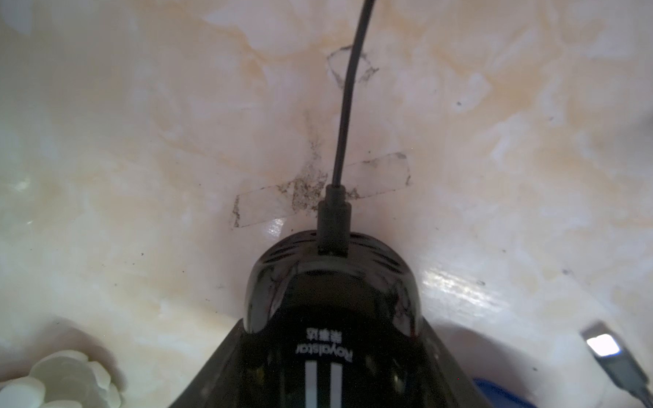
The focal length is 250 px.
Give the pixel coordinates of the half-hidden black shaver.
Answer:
(331, 284)

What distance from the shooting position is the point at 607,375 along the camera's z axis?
9.5 centimetres

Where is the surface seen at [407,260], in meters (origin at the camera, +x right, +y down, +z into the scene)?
(0.030, 0.019, 0.091)

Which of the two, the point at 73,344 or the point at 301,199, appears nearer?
the point at 301,199

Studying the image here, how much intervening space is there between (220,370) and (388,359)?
4.4cm

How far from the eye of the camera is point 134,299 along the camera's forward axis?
0.110 meters

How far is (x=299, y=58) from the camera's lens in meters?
0.077

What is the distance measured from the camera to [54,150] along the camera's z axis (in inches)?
3.73

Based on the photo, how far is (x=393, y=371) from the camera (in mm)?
68

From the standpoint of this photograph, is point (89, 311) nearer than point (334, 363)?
No

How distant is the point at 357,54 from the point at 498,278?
87 mm

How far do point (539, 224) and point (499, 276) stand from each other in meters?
0.021

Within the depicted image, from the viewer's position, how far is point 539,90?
73mm

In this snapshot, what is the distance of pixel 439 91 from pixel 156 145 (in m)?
0.100

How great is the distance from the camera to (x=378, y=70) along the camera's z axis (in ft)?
0.248

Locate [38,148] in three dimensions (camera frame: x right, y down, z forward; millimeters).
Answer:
(-114, -20, 95)

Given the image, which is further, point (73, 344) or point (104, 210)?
point (73, 344)

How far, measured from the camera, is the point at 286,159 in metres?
0.086
